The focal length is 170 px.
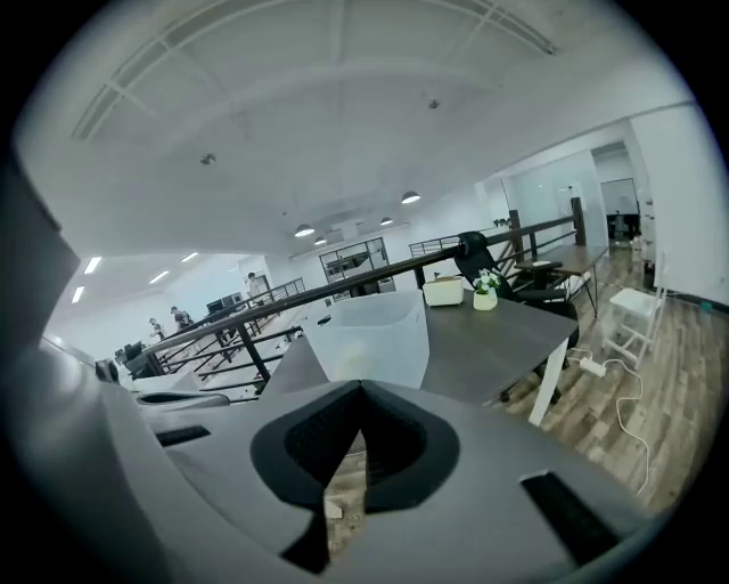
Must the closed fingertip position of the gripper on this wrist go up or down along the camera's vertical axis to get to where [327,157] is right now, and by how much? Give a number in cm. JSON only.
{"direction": "up", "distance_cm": 262.1}

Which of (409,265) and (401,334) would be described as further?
(409,265)

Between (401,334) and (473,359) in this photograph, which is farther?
(473,359)

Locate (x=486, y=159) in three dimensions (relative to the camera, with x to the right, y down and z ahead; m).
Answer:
(2.448, -2.614, 2.481)

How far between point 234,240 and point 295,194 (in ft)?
5.690

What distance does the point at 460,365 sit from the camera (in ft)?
1.485

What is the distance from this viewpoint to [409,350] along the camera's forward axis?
1.247 ft

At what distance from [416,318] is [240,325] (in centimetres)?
126.5

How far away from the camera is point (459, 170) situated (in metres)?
3.261

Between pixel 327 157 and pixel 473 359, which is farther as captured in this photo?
pixel 327 157

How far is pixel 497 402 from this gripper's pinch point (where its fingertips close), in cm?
44.2

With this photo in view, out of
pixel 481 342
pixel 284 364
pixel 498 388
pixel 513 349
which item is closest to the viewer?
pixel 498 388

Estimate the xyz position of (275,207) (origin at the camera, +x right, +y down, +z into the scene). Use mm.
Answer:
(-2160, -2039, 3689)

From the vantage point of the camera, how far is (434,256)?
45.48 inches

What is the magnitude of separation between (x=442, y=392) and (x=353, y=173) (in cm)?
451.2

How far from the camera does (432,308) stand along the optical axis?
0.917 m

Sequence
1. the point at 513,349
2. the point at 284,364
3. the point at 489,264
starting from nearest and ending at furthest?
1. the point at 513,349
2. the point at 284,364
3. the point at 489,264

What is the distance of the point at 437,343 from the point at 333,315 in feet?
1.352

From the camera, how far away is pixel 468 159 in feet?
9.219

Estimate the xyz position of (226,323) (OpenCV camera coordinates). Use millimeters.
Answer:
(-1030, 245, 1077)

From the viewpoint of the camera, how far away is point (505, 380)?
1.105ft

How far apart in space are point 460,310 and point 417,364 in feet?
1.677

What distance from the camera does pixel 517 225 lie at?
8.826ft

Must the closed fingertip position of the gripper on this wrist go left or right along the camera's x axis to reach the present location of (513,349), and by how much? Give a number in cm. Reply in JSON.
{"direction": "right", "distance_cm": 47.0}

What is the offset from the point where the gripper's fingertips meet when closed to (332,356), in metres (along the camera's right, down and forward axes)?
(-0.085, 0.138, 0.370)

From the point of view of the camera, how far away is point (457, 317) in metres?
0.729

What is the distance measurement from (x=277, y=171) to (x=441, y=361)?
367.7cm
